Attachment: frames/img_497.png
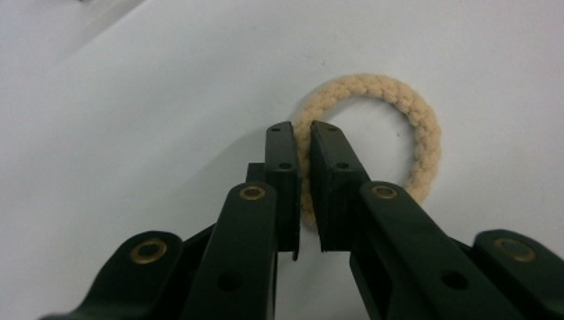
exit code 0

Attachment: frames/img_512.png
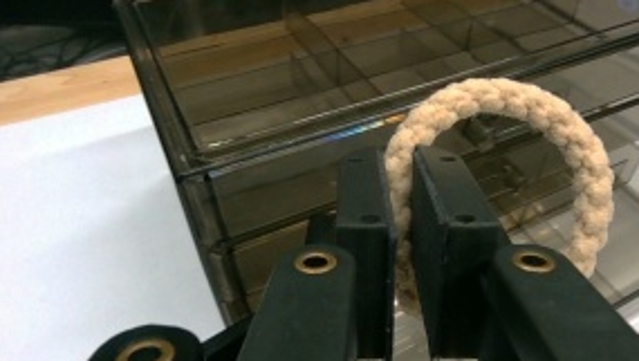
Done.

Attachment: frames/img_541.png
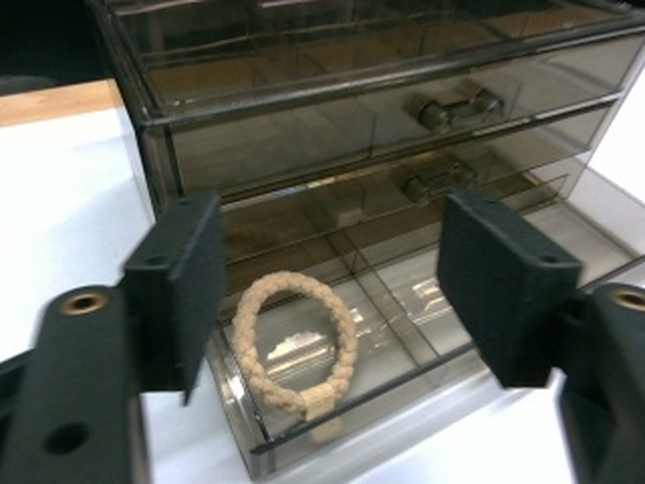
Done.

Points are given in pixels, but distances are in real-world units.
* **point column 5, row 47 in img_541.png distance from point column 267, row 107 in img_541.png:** 183.0 cm
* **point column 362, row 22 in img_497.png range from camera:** 11.5 cm
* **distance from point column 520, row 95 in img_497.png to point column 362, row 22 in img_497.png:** 6.6 cm
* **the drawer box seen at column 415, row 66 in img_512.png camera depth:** 28.4 cm
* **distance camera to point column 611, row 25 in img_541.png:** 19.5 cm
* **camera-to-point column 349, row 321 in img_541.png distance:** 18.9 cm
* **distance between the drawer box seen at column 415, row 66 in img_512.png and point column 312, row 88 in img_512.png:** 7.0 cm
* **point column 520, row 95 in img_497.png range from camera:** 11.1 cm
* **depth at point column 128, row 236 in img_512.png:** 26.7 cm
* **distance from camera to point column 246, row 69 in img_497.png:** 11.6 cm
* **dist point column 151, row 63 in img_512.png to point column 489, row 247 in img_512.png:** 15.3 cm
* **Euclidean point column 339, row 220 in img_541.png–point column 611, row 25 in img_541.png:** 14.6 cm
